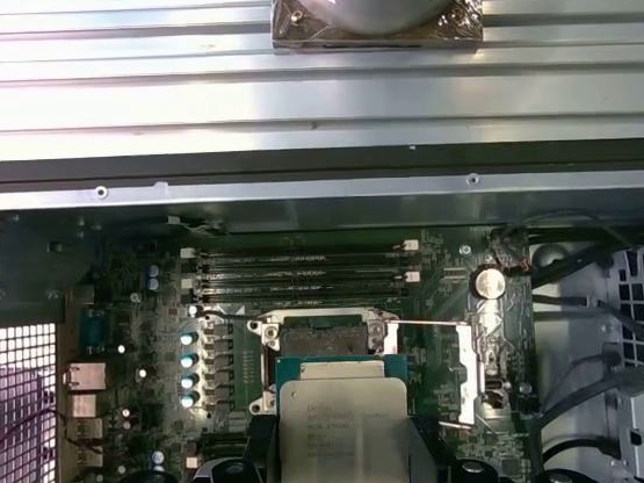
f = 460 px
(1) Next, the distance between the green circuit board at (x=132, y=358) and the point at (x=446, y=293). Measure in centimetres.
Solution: Around 21.8 centimetres.
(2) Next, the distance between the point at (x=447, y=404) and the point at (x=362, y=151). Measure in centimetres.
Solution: Around 20.7 centimetres.
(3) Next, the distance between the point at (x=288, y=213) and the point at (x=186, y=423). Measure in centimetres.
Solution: Around 16.2 centimetres.
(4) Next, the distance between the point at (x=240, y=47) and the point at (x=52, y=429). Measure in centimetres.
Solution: Around 29.4 centimetres.
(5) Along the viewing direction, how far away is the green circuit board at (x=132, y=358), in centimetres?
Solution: Somewhere near 30.9 centimetres.
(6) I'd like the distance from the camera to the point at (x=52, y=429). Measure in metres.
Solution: Roughly 0.266 metres from the viewpoint.
